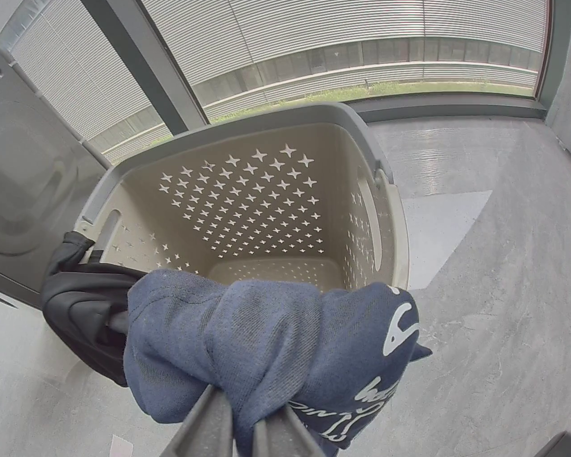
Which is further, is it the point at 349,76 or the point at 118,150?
the point at 118,150

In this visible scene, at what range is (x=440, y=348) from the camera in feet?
1.243

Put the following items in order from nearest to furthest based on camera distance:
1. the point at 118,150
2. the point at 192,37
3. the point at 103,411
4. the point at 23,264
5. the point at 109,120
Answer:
1. the point at 23,264
2. the point at 103,411
3. the point at 192,37
4. the point at 109,120
5. the point at 118,150

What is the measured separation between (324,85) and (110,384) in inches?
45.57

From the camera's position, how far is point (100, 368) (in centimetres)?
24.1

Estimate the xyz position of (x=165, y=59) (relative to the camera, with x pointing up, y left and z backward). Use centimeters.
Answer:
(54.1, 34.2, -57.6)

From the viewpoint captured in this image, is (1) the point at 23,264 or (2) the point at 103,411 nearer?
(1) the point at 23,264

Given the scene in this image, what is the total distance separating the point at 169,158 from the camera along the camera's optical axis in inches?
12.42

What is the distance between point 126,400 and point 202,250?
44.3 centimetres

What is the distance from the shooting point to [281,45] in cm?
65.4

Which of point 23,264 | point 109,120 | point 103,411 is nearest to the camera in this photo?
point 23,264

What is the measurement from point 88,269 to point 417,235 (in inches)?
24.96

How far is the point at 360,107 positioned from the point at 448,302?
26.52 inches

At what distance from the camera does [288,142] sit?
0.296 metres

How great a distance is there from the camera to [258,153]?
1.023 ft

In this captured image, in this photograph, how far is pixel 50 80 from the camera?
53.9 centimetres

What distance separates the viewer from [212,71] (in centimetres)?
69.2

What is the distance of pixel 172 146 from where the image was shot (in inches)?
11.87

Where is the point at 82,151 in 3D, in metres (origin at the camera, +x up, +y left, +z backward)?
(0.197, 0.463, -0.406)

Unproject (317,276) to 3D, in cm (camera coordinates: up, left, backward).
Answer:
(-10.3, -7.2, -50.8)

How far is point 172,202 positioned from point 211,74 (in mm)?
579

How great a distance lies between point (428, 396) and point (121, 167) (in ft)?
2.167

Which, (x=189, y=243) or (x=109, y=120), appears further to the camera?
(x=109, y=120)
